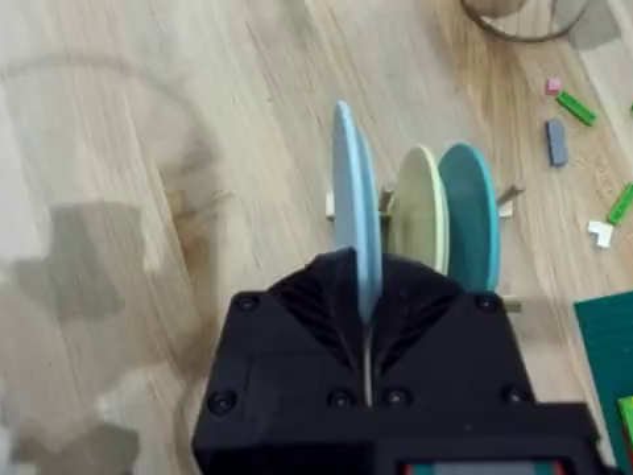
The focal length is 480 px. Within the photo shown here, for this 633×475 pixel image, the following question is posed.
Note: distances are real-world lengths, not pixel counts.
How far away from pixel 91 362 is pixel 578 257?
339 millimetres

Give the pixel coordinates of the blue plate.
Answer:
(355,238)

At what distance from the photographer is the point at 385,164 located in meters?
0.34

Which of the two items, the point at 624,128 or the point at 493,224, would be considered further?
the point at 624,128

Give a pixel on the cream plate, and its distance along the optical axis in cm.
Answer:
(420, 218), 24.1 cm

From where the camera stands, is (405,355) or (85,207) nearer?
(405,355)

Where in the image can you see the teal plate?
(472, 218)

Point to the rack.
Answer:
(505, 210)

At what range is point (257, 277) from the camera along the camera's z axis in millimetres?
338

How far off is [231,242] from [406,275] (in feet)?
0.67

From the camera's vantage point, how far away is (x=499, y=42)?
0.34 metres

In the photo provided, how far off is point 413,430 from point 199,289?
0.861 ft

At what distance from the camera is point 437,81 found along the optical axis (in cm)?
34.5

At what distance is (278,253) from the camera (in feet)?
1.11

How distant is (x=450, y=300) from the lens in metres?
0.15

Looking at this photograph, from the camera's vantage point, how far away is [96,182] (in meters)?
0.36

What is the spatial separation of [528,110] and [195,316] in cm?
27.7

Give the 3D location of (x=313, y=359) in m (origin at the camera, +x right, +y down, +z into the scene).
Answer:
(-0.001, 0.031, 0.124)

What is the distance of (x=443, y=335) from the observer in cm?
12.9

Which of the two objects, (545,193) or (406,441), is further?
(545,193)

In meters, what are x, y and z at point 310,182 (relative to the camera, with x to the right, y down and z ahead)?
(-0.004, -0.039, 0.343)
